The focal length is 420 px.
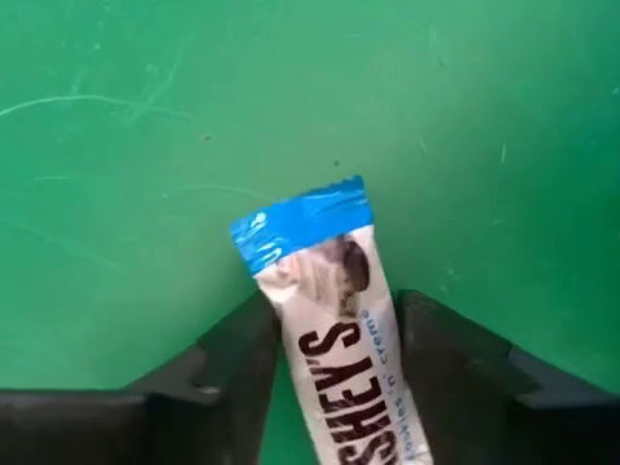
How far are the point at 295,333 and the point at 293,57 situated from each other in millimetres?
75

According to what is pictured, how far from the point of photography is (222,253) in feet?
0.354

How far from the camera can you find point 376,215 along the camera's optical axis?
11.3 cm

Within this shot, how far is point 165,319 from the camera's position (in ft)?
0.343

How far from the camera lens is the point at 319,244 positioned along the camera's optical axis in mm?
90

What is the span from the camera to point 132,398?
0.037 m

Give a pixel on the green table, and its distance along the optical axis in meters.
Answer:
(63,155), 0.107 meters

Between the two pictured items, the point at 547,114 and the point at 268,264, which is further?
the point at 547,114

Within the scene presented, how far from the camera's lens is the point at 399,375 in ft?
0.322

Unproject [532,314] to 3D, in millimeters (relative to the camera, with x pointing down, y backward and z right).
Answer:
(22, -113, 59)

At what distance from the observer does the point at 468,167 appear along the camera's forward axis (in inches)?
4.62

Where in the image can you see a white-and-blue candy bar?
(336, 341)

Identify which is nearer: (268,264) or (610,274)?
(268,264)

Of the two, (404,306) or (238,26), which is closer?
(404,306)

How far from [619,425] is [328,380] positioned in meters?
0.061

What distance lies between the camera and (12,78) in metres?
0.109

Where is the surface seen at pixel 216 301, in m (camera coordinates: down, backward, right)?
(0.018, -0.106, -0.024)

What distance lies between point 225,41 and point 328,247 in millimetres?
68

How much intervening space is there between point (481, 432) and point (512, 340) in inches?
2.17
